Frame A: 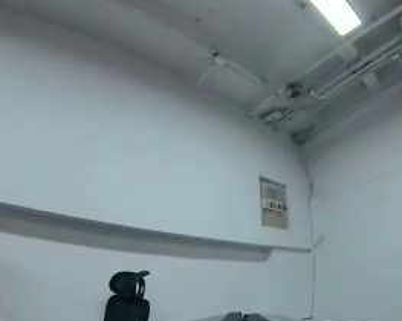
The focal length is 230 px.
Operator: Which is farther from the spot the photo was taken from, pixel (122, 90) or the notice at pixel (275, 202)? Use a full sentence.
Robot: Comparing the notice at pixel (275, 202) and pixel (122, 90), the more distant object is the notice at pixel (275, 202).
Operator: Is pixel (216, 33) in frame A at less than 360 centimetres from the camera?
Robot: Yes
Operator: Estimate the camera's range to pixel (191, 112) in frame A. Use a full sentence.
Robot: From where the picture was taken, pixel (191, 112) in frame A is about 227 centimetres away.
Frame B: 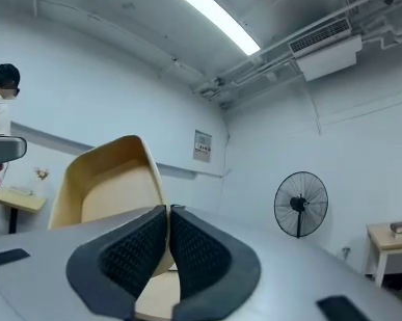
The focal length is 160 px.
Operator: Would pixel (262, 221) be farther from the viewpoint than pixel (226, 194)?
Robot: No
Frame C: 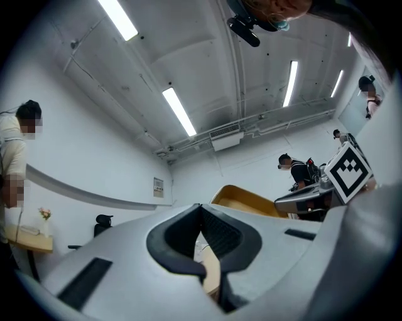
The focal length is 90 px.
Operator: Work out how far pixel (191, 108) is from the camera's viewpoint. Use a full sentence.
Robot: From the viewpoint of this photo, pixel (191, 108) is 219 centimetres away.
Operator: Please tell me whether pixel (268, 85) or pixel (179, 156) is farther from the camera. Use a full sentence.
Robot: Ranking pixel (268, 85) and pixel (179, 156) by depth, the farther comes out as pixel (179, 156).
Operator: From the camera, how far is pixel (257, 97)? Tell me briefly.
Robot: The range from the camera to pixel (257, 97) is 224 centimetres.
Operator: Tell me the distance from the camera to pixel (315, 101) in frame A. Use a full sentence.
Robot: The camera sees pixel (315, 101) in frame A at a depth of 254 centimetres.
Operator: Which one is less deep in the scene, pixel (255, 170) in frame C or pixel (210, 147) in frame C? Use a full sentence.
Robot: Checking pixel (255, 170) in frame C against pixel (210, 147) in frame C, the one with less depth is pixel (255, 170) in frame C.
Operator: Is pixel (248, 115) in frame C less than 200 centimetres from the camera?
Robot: No
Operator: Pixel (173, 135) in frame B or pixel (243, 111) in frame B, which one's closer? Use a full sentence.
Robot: Of pixel (243, 111) in frame B and pixel (173, 135) in frame B, the shallower in depth is pixel (173, 135) in frame B.
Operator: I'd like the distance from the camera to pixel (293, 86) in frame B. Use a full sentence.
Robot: Along the camera's viewing axis, pixel (293, 86) in frame B is 245 centimetres out.
